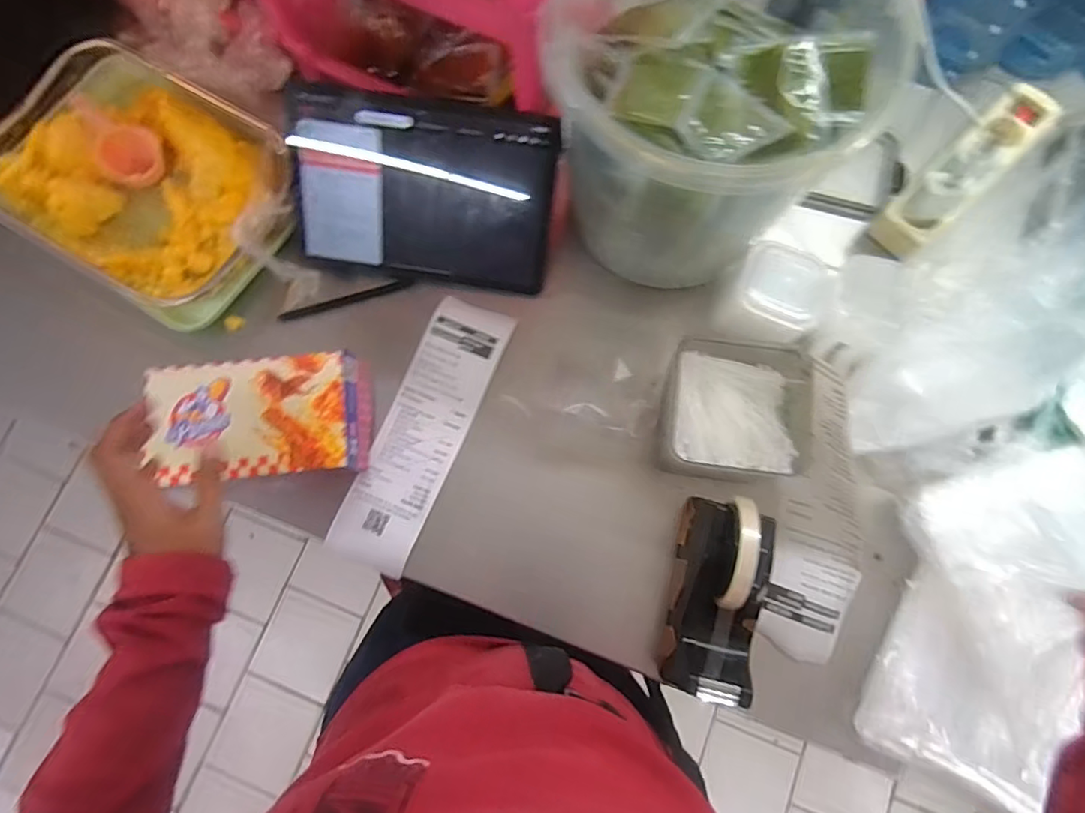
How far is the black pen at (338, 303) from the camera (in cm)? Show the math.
Edges: (278, 320), (414, 280)
Real size parallel to the image plane ≈ 14.7 cm
Apparent size = √((414 - 278)² + (320 - 280)²) = 142 px
Focal length ≈ 560 px
Depth = focal length · real size / apparent size = 560 · 14.7 / 142 = 58.0 cm
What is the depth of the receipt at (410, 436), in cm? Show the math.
Edges: (479, 308), (359, 562)
Real size parallel to the image plane ≈ 27.4 cm
Apparent size = √((479 - 359)² + (562 - 308)²) = 281 px
Depth = focal length · real size / apparent size = 560 · 27.4 / 281 = 54.6 cm
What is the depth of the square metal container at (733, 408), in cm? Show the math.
Edges: (660, 408), (811, 408)
Real size parallel to the image plane ≈ 13.7 cm
Apparent size = 811 - 660 = 151 px
Depth = focal length · real size / apparent size = 560 · 13.7 / 151 = 50.8 cm
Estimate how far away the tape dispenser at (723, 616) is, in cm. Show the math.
Edges: (736, 499), (707, 702)
Real size parallel to the image plane ≈ 16.8 cm
Apparent size = √((736 - 707)² + (702 - 499)²) = 205 px
Depth = focal length · real size / apparent size = 560 · 16.8 / 205 = 45.9 cm
